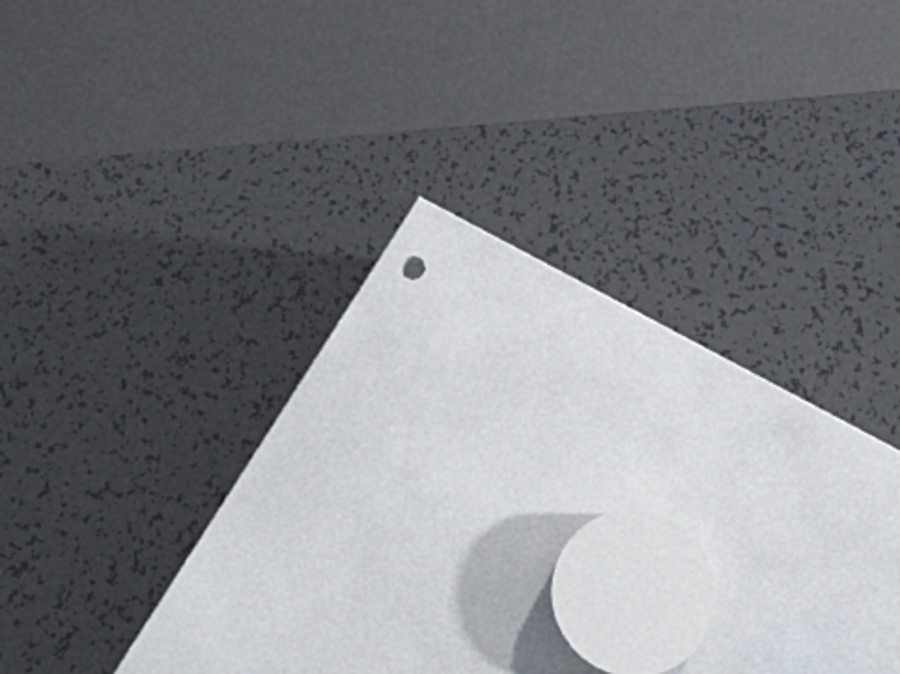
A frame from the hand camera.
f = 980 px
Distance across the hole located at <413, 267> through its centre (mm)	6
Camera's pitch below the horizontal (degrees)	73
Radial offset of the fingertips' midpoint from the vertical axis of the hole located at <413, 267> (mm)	101
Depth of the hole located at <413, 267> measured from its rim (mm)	5
